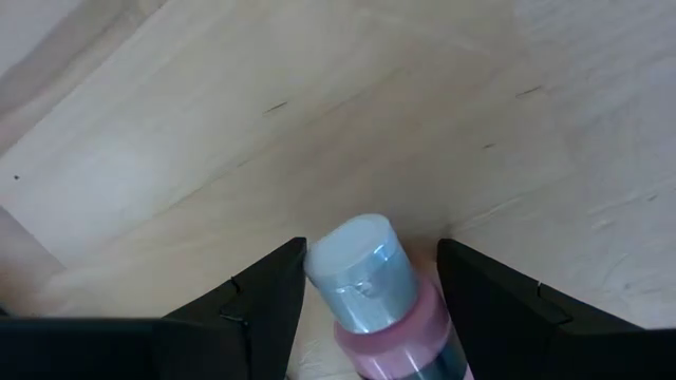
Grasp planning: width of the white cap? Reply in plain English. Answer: I'd put it at 2.4 centimeters.
